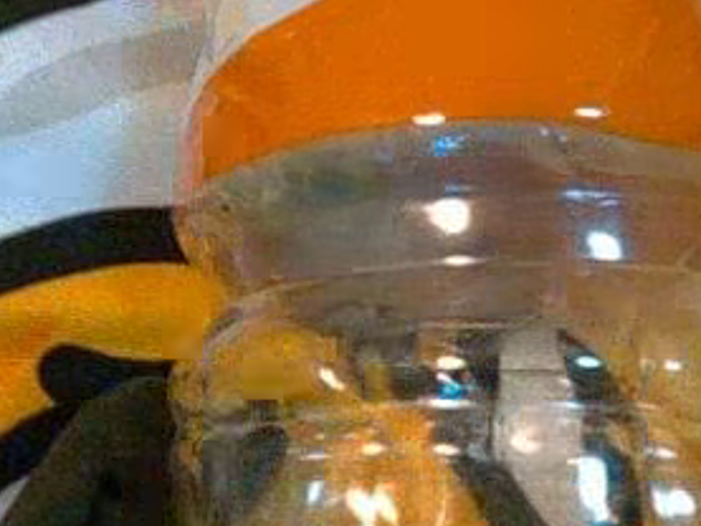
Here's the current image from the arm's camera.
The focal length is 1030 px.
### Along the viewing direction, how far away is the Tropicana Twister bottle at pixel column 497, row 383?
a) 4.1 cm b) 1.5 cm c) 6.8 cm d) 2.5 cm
c

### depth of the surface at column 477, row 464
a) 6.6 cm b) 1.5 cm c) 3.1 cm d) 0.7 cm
a

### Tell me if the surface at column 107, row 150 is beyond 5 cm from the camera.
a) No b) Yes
b

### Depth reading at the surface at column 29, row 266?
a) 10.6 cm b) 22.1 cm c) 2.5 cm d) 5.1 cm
a

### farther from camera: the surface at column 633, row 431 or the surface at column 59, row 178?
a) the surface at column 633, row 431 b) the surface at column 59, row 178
b

